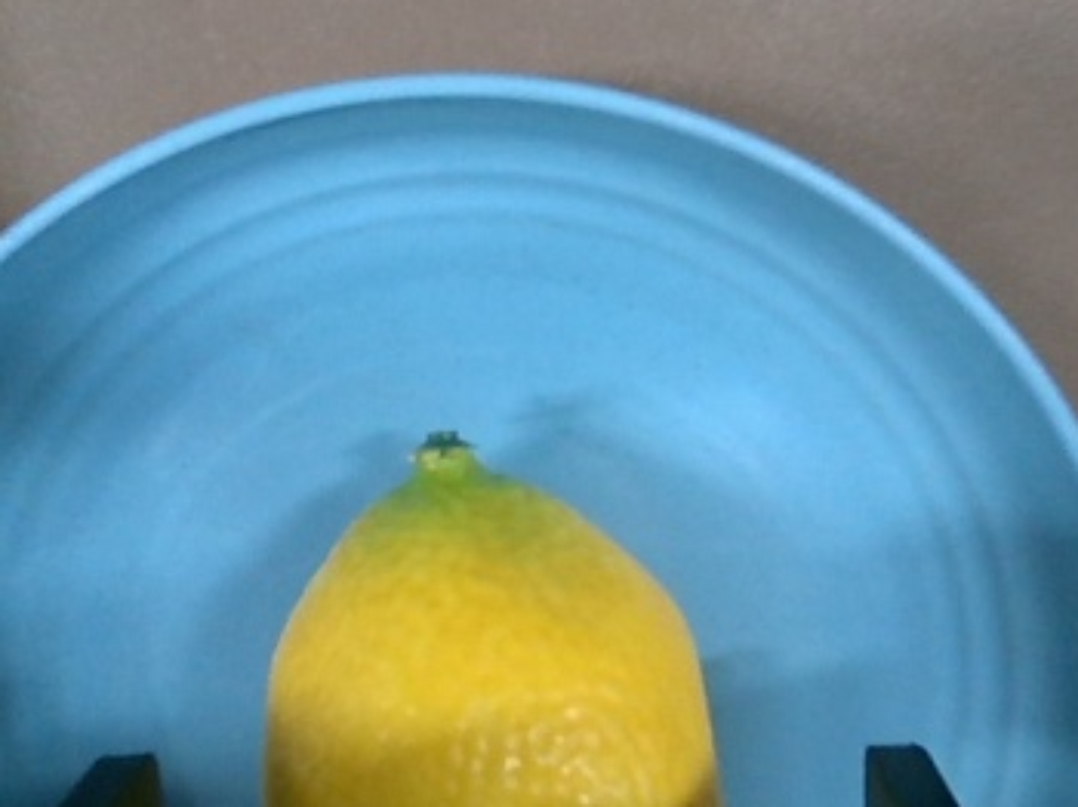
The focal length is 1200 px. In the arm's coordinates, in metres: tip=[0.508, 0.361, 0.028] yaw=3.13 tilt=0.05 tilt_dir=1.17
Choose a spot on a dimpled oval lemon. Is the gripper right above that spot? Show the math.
Dimpled oval lemon: pixel (494, 786)
Where the gripper would land: (517, 765)
Gap right in the picture ≈ 0.000 m
Gap up in the picture ≈ 0.014 m
Picture right, in the arm's axes = (cos(yaw), sin(yaw)) = (cos(3.13), sin(3.13)) = (-1.000, 0.012)
Picture up, in the arm's axes = (-sin(yaw), cos(yaw)) = (-0.012, -1.000)
Move = gap right * picture right + gap up * picture up = 0.000 * (-1.000, 0.012) + 0.014 * (-0.012, -1.000) = (0.000, -0.014) m
Target = tip + move = (0.508, 0.361) + (0.000, -0.014) = (0.508, 0.347) m
Length of the move = sqrt(0.000^2 + (-0.014)^2) = 0.014 m
Lined up (within 0.02 m)? 0.014 < 0.02, so yes
